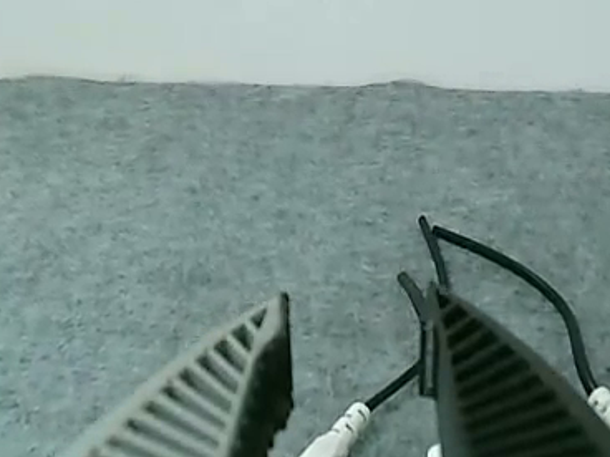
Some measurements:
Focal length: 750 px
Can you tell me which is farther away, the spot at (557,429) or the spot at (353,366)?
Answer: The spot at (353,366)
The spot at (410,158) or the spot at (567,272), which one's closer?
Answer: The spot at (567,272)
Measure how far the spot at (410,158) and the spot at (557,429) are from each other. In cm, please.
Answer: About 31.5 cm
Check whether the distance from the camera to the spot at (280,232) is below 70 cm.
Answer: Yep
